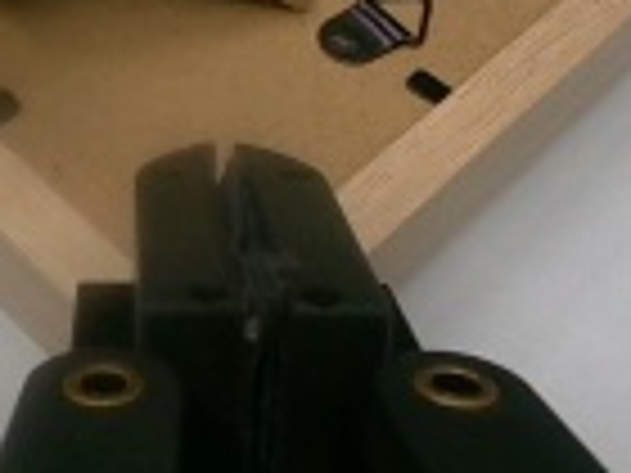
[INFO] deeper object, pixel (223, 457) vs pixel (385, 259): Pixel (385, 259).
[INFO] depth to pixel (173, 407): 6.8 cm.
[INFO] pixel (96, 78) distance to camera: 12.5 cm.
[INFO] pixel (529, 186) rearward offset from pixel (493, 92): 4.3 cm.
